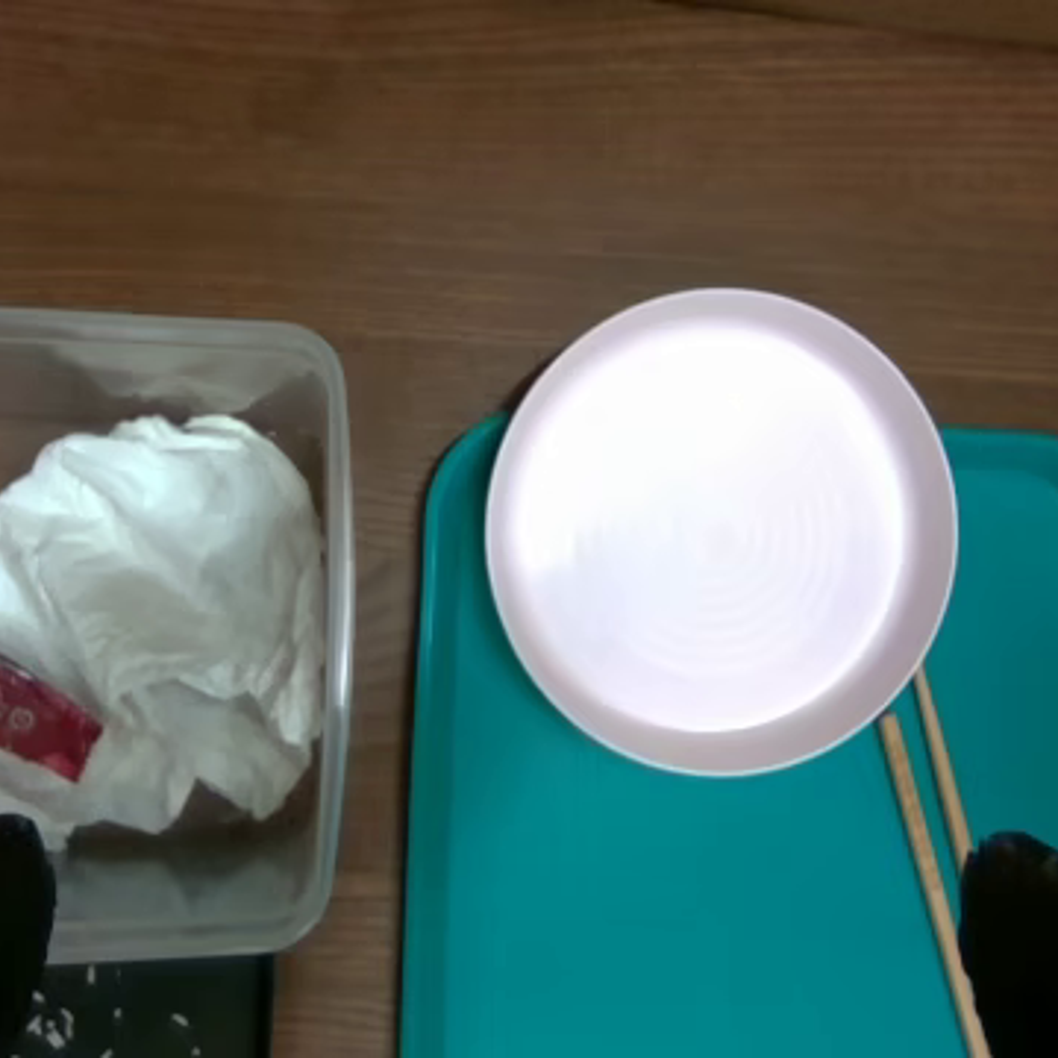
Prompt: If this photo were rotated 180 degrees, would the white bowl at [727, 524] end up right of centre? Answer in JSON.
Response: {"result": "no"}

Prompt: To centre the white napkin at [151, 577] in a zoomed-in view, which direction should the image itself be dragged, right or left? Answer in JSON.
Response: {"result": "right"}

